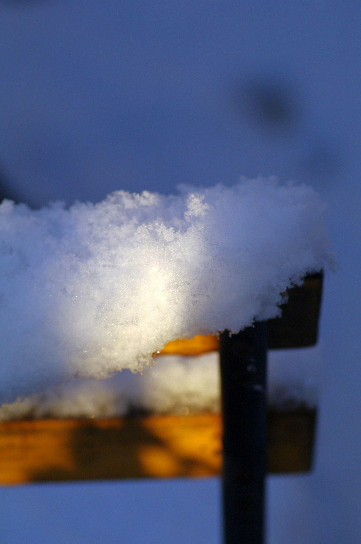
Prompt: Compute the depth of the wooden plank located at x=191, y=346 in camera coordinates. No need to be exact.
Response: 0.47 m

